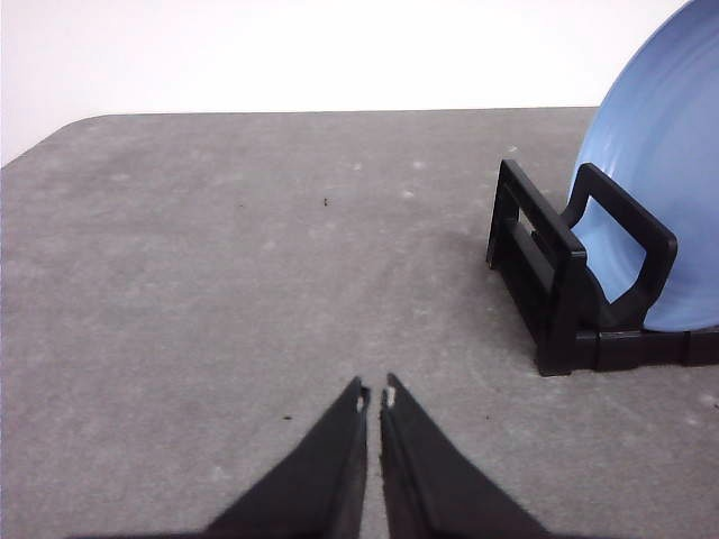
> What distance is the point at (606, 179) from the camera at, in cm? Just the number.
31.0
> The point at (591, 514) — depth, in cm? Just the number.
21.5
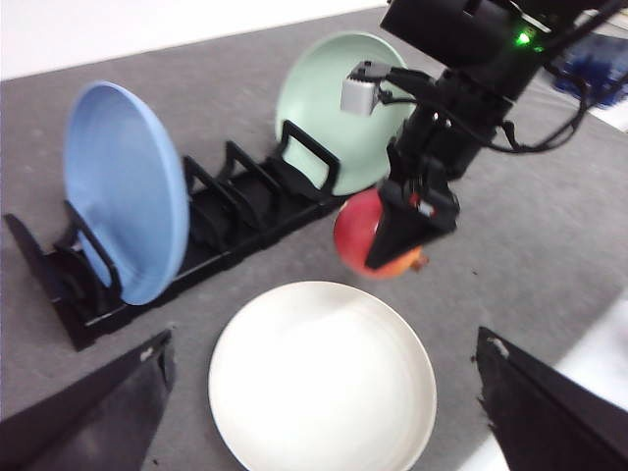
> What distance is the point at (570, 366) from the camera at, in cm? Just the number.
47.6
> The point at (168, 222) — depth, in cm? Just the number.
36.4
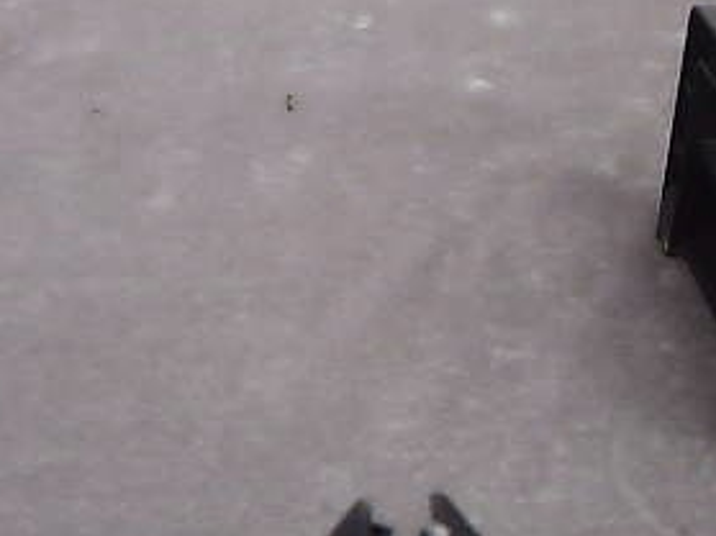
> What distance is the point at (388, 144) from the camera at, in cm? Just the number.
43.6
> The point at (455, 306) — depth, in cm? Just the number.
34.9
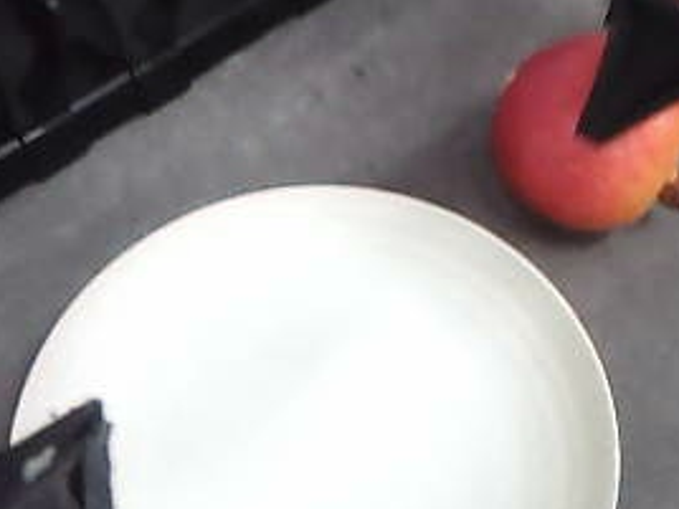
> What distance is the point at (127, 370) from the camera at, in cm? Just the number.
43.3
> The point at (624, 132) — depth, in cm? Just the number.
39.9
